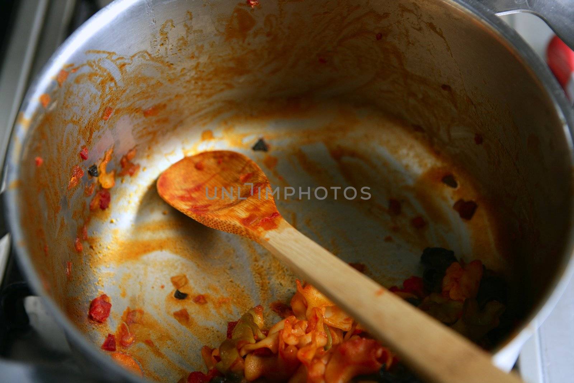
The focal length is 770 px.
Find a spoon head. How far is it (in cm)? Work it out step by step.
Position in the image: (221, 193)
Edges: (163, 172), (282, 218)
Span in pixels = sqrt((282 - 163)^2 + (218 - 172)^2) = 128 px
Actual span ≈ 7.1 cm
Depth = focal length * actual span / span in pixels = 770 * 7.1 / 128 = 42.7 cm
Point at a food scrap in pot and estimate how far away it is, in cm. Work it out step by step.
Position in the image: (103, 173)
Edges: (106, 188), (108, 149)
Span in pixels = sqrt((108 - 106)^2 + (188 - 149)^2) = 39 px
Actual span ≈ 2.2 cm
Depth = focal length * actual span / span in pixels = 770 * 2.2 / 39 = 43.4 cm
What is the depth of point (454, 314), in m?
0.39
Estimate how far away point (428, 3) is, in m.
0.40
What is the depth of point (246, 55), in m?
0.45
